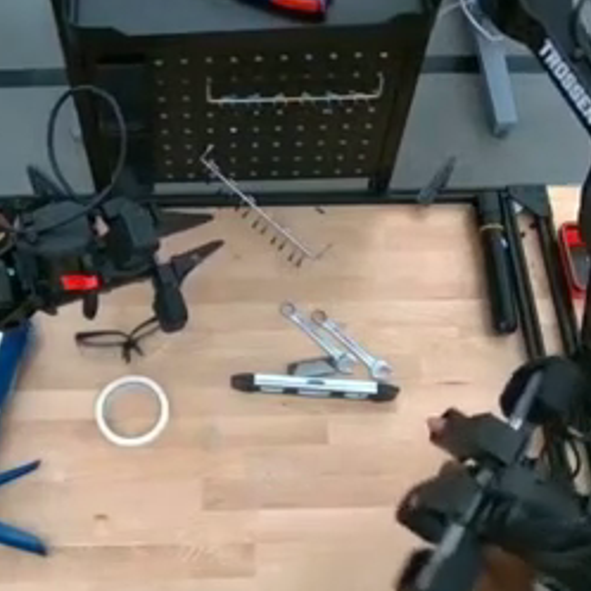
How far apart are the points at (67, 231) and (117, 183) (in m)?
0.13
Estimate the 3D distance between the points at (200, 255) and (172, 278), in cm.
4.8
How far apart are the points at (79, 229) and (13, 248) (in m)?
0.10
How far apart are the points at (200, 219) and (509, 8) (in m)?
0.39
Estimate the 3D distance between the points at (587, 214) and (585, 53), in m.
0.16
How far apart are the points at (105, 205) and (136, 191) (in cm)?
6.5
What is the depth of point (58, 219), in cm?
75.9
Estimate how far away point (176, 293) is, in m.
0.83
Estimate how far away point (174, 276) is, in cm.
84.1
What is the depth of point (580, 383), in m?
0.92
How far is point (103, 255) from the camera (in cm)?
82.8
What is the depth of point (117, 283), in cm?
84.4
